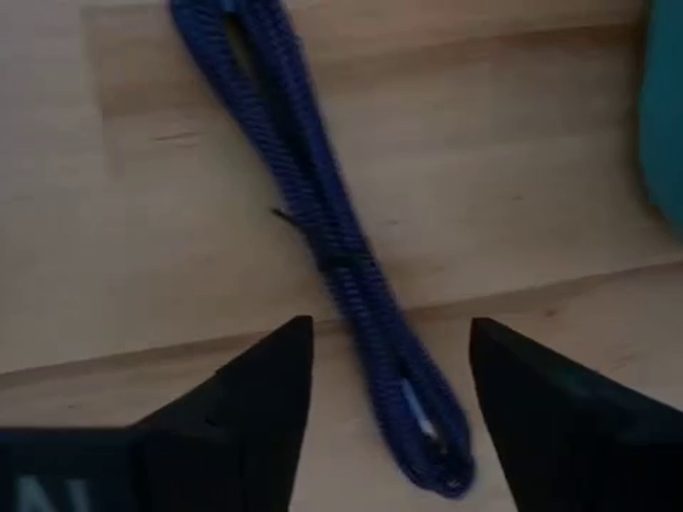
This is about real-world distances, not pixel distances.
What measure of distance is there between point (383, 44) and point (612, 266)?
0.346ft

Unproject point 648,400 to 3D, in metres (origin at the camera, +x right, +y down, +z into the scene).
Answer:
(0.045, 0.021, 0.066)

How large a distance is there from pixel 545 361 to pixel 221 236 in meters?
0.092

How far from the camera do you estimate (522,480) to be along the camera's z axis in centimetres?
8.0

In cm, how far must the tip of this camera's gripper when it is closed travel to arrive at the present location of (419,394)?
3.5

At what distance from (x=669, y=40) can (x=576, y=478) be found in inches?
4.45

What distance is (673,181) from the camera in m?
0.127

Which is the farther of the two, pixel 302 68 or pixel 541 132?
pixel 541 132

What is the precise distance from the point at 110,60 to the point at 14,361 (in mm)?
87

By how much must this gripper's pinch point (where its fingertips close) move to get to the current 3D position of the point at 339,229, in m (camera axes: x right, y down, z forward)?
(-0.014, -0.027, 0.018)

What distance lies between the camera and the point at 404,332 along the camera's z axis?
0.440ft

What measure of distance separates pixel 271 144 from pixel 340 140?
0.023m

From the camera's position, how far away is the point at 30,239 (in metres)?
0.126

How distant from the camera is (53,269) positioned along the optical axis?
0.128 m

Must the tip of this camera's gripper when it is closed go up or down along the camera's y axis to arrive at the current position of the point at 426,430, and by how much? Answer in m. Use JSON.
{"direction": "down", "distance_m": 0.032}

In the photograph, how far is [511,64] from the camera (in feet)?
0.460

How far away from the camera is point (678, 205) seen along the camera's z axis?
130 millimetres

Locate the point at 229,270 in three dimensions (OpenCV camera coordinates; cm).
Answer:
(-3.2, 0.4, 13.5)

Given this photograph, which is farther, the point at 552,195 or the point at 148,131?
the point at 552,195

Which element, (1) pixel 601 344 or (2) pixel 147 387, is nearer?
(2) pixel 147 387

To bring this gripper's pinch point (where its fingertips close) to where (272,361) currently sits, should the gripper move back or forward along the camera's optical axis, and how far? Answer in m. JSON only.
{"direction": "back", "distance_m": 0.031}

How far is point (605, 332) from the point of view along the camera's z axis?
156mm

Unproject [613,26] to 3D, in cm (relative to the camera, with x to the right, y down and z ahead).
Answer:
(8.7, -7.4, 14.4)

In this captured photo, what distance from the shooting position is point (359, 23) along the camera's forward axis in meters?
0.132

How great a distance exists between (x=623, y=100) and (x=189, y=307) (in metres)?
0.152
